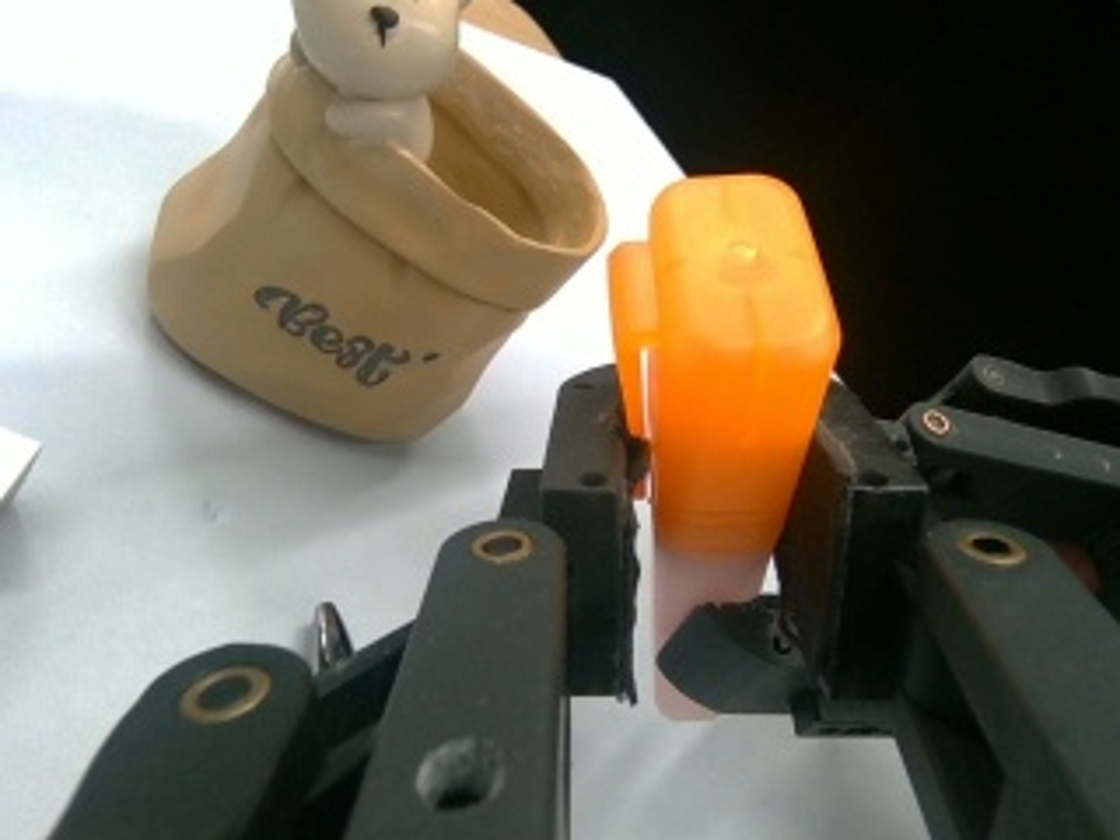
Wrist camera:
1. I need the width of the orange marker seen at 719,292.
2.3 cm.
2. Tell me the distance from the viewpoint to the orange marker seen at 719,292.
7.6 cm.
